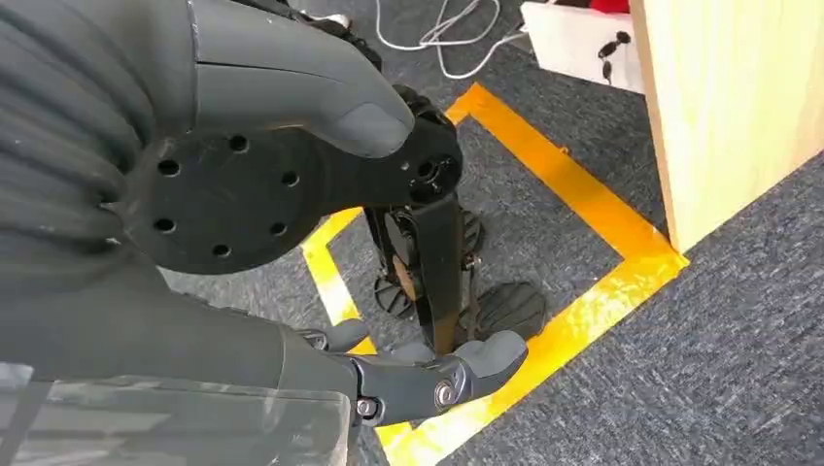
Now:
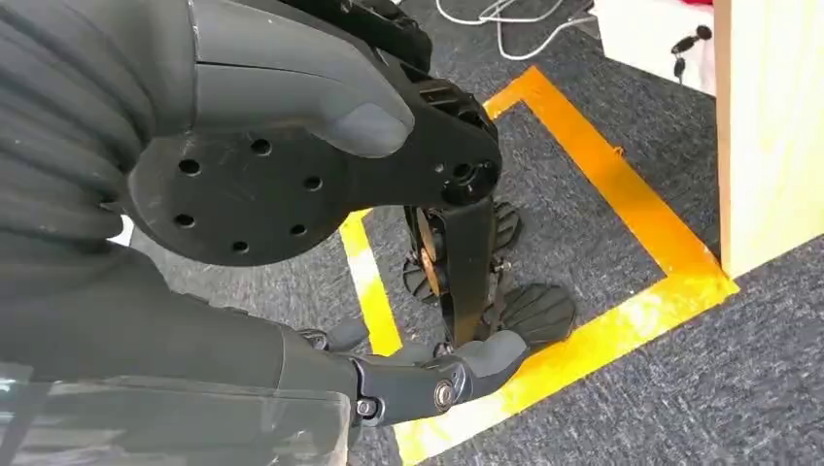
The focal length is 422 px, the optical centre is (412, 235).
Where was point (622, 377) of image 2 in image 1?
[598, 360]
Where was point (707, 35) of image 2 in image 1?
[627, 39]
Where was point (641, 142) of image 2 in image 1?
[584, 140]
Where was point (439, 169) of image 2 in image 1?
[405, 167]
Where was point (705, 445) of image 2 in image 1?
[683, 411]
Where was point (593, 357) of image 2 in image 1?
[569, 346]
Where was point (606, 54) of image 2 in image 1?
[541, 66]
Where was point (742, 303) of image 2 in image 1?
[694, 274]
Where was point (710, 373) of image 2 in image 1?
[676, 343]
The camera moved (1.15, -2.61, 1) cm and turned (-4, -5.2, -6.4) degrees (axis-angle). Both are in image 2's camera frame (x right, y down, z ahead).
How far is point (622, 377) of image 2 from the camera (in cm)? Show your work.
Match in image 1: (598, 360)
Lens distortion: small
With the camera's turn undone = (598, 360) rotated by (4, 5.2, 6.4) degrees = (627, 356)
Parallax in y = 356 - 377 = -21 px
Pixels from centre = 356 - 235 = 121 px
Depth = (focal length · move down - pixels from centre · move ahead) / parallax = (422 · (-2.61) - 121 · 1) / (-21) = (-1101.42 - 121) / (-21) = -1222.42 / (-21) = 58.2 cm
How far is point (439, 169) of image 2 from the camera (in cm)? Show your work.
Match in image 1: (405, 167)
Lens distortion: small
With the camera's turn undone = (405, 167) rotated by (4, 5.2, 6.4) degrees = (453, 138)
Parallax in y = 138 - 169 = -31 px
Pixels from centre = 138 - 235 = -97 px
Depth = (focal length · move down - pixels from centre · move ahead) / parallax = (422 · (-2.61) - (-97) · 1) / (-31) = (-1101.42 - (-97)) / (-31) = -1004.42 / (-31) = 32.4 cm
